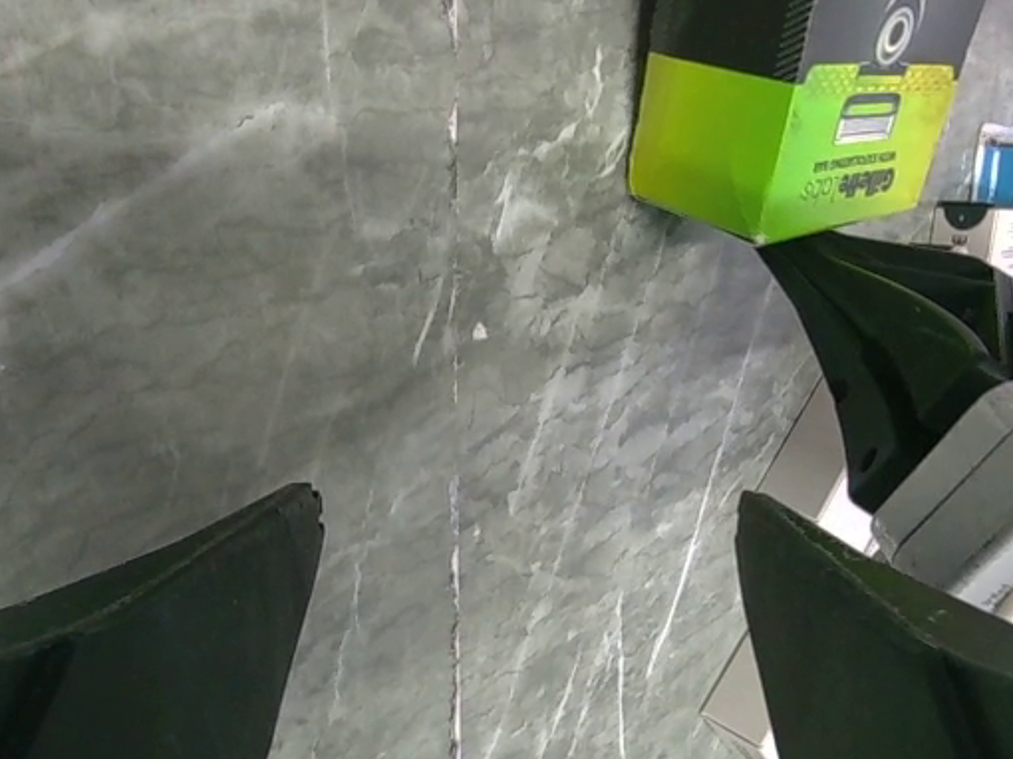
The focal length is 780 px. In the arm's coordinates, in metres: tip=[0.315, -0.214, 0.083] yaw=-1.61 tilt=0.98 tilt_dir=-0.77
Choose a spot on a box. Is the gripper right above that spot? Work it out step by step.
Box: at (809, 50)
Where the gripper would land: (338, 439)
Offset right in the picture ≈ 0.102 m
Offset up in the picture ≈ 0.100 m
Picture right, in the arm's axes = (cos(yaw), sin(yaw)) = (cos(-1.61), sin(-1.61)) = (-0.039, -0.999)
Picture up, in the arm's axes = (-sin(yaw), cos(yaw)) = (0.999, -0.039)
Move = offset right * picture right + offset up * picture up = 0.102 * (-0.039, -0.999) + 0.100 * (0.999, -0.039) = (0.096, -0.106) m
New position = tip + move = (0.315, -0.214) + (0.096, -0.106) = (0.411, -0.320) m
Length of the move = sqrt(0.096^2 + (-0.106)^2) = 0.143 m
Lined up (within 0.02 m)? 0.143 >= 0.02, so no
